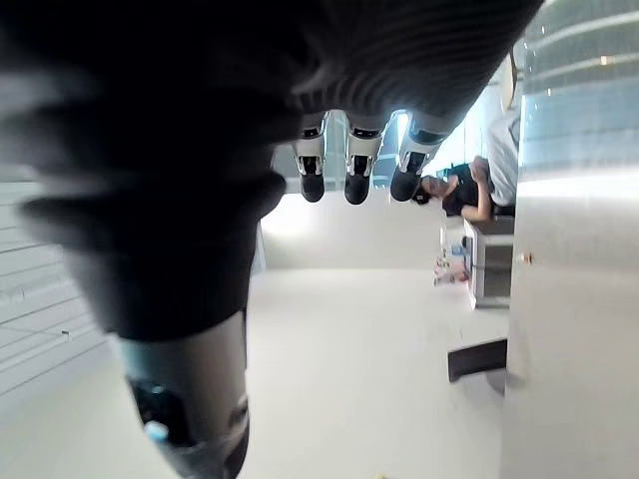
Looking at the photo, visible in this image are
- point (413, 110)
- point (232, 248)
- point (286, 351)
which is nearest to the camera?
point (232, 248)

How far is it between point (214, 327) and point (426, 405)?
1.24 metres

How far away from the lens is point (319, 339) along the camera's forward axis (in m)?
1.56

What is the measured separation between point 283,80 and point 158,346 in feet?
0.20

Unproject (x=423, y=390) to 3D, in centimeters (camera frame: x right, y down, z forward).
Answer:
(43.2, 53.7, 116.6)

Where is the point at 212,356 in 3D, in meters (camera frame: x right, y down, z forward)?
(-0.023, 0.025, 0.071)

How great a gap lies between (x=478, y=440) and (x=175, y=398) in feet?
3.88

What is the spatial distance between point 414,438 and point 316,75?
3.815 ft

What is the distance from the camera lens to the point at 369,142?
15.3 centimetres

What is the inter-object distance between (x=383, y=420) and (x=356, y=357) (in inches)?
14.02

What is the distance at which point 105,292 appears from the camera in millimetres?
59

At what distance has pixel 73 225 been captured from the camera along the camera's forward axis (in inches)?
2.09

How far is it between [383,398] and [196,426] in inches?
48.24

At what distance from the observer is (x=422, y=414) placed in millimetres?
1060

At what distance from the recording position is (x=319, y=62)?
0.195 ft

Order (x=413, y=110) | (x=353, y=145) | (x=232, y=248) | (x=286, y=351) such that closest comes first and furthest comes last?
(x=232, y=248), (x=413, y=110), (x=353, y=145), (x=286, y=351)

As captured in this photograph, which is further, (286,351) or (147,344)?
(286,351)

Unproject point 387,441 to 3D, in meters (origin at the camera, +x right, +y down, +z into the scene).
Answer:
(0.247, 0.614, 0.977)

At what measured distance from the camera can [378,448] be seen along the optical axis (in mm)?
957

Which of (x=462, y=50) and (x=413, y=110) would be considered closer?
(x=462, y=50)

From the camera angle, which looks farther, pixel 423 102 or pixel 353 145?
pixel 353 145

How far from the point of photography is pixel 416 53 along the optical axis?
0.07 metres

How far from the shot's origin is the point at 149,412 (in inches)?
2.80
